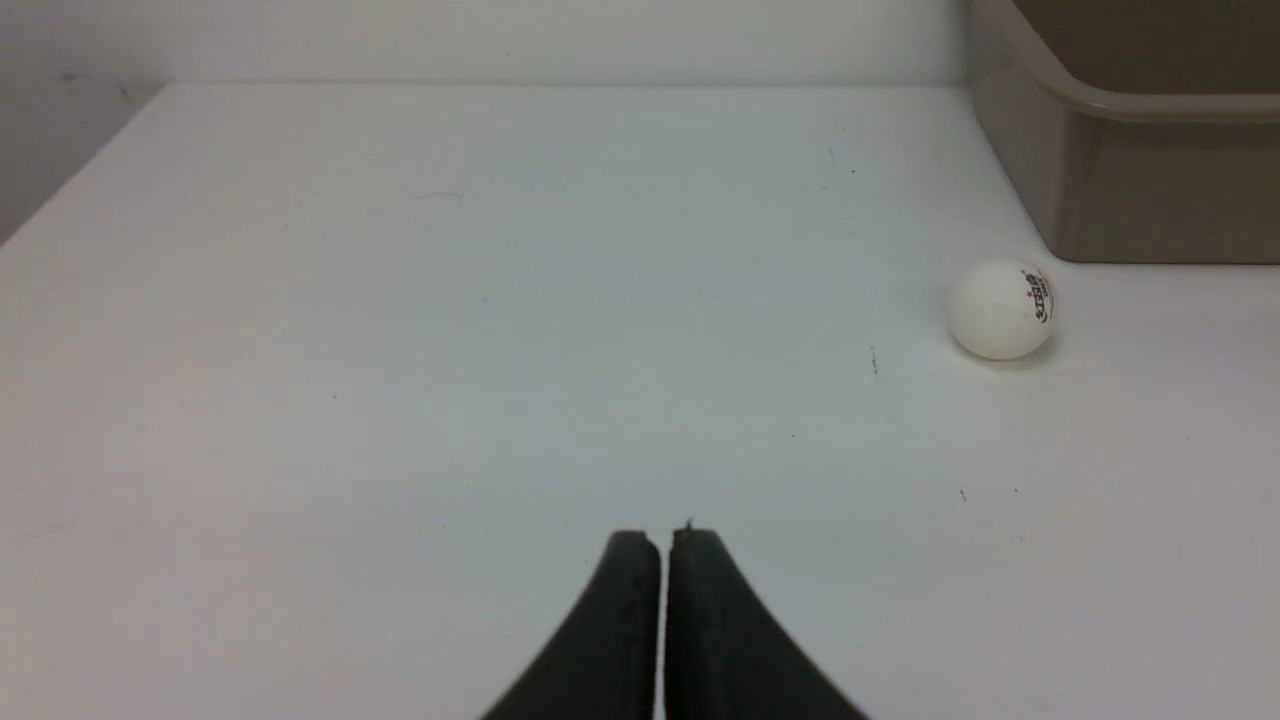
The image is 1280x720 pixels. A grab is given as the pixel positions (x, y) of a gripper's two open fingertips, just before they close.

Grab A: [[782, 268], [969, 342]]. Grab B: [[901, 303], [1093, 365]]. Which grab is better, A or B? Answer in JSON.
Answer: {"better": "B", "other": "finger_hits_object"}

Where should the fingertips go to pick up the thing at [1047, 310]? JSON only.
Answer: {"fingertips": [[904, 309], [1088, 362]]}

